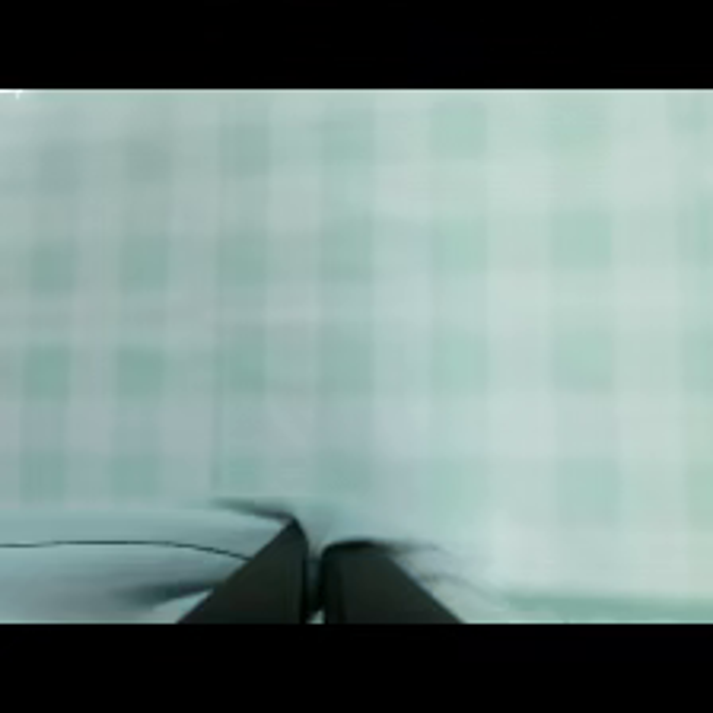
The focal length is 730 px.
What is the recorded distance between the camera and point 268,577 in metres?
0.151

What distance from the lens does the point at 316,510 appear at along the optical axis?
19.4 centimetres

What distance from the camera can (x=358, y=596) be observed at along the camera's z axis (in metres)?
0.145

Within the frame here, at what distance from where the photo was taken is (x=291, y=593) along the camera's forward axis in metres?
0.148

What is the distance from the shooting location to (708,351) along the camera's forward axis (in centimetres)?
19.8

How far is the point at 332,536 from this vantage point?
18.6 cm

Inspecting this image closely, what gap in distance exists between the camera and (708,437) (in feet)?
0.641

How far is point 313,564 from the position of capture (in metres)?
0.182
